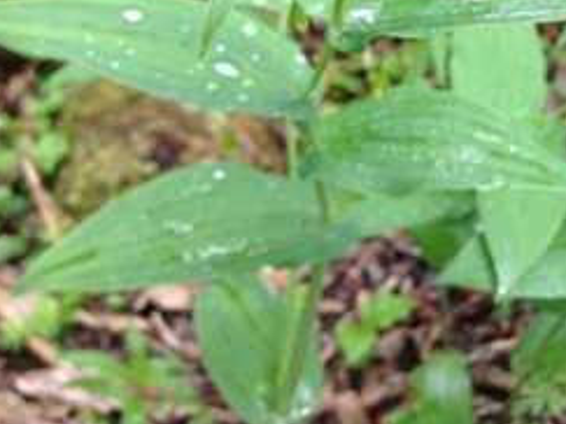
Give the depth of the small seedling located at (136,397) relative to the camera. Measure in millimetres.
Approximately 515 millimeters
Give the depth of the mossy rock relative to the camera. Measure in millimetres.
Approximately 693 millimeters
